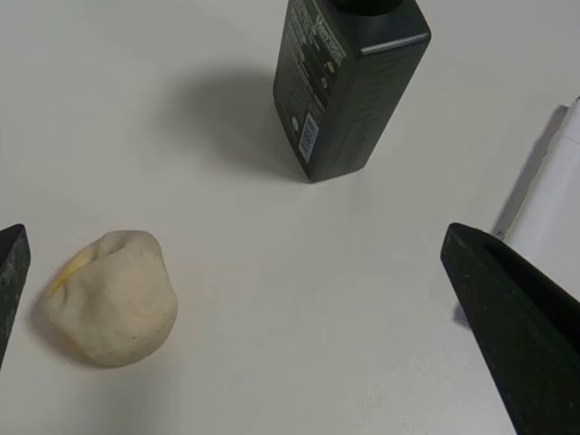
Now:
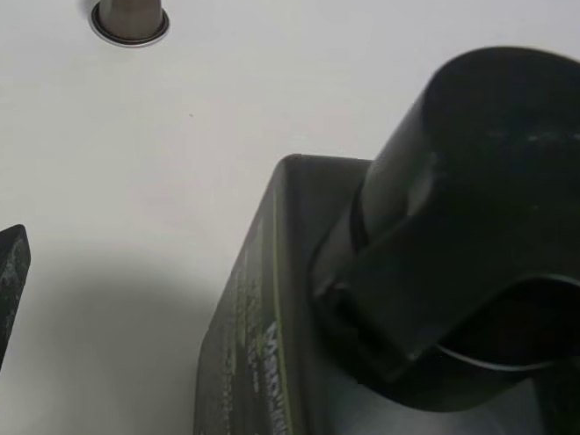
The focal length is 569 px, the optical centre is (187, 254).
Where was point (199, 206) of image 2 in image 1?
[239, 23]
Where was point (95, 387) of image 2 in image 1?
[226, 132]
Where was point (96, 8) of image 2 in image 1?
out of view
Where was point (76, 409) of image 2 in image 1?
[221, 144]
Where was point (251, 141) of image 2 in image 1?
out of view
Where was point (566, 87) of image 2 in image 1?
out of view
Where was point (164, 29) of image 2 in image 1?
out of view
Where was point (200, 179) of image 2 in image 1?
[234, 8]
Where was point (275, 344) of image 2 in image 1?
[322, 22]
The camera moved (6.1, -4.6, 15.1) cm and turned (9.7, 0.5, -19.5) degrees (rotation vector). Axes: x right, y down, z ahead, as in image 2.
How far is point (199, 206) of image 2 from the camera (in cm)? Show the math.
Same point in image 1: (239, 23)
Lens distortion: small
Corrected for the turn = (239, 23) rotated by (-9.7, -0.5, 19.5) degrees = (286, 155)
Parallax in x = 286 − 199 = 87 px
Pixels from centre = 286 − 187 = 99 px
Depth = (focal length × move right − pixels from centre × move ahead) ÷ parallax = (569 × 6.1 − 99 × 15.1) ÷ 87 = (3470.9 − 1494.9) ÷ 87 = 1976 ÷ 87 = 22.7 cm
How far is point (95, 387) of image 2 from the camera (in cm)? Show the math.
Same point in image 1: (226, 132)
Lens distortion: small
Corrected for the turn = (226, 132) rotated by (-9.7, -0.5, 19.5) degrees = (242, 247)
Parallax in x = 242 − 95 = 147 px
Pixels from centre = 242 − 187 = 55 px
Depth = (focal length × move right − pixels from centre × move ahead) ÷ parallax = (569 × 6.1 − 55 × 15.1) ÷ 147 = (3470.9 − 830.5) ÷ 147 = 2640.4 ÷ 147 = 18.0 cm
